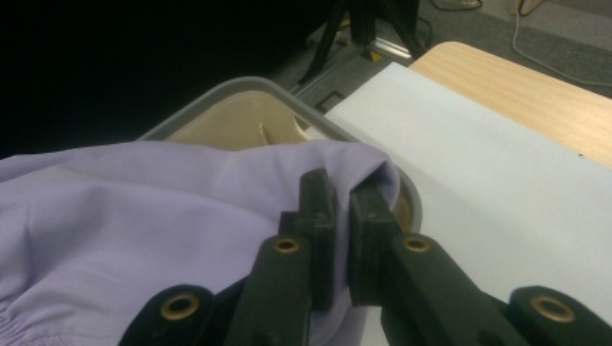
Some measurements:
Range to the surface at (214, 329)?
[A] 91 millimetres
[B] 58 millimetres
[B]

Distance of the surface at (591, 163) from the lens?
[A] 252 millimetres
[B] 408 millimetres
[A]

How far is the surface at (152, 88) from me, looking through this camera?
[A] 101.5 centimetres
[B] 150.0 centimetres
[A]

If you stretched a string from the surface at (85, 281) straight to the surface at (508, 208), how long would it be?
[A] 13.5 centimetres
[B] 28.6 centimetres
[B]

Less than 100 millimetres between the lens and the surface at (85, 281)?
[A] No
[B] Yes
[A]

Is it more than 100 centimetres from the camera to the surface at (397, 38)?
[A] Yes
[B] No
[A]

